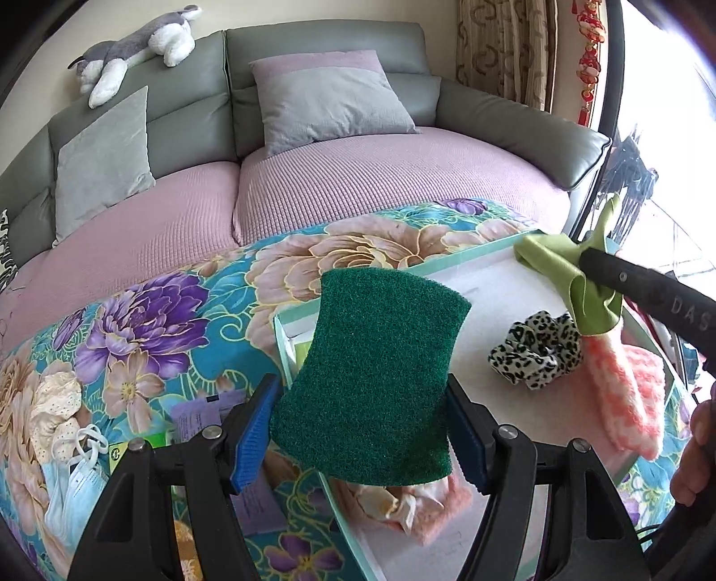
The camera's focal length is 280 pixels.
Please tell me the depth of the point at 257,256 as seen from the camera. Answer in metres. Roughly 0.290 m.
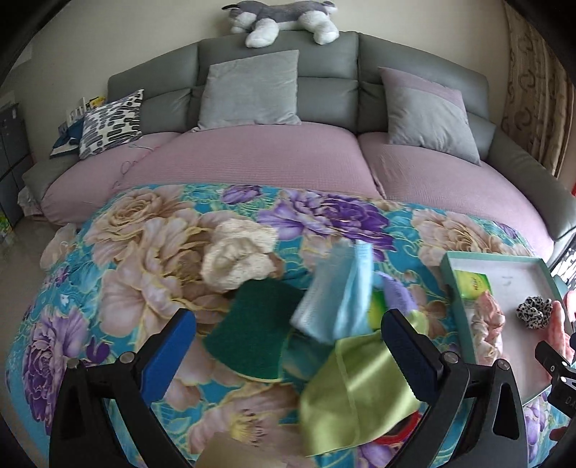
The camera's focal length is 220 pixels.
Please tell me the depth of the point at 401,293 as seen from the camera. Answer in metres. Roughly 0.193 m.
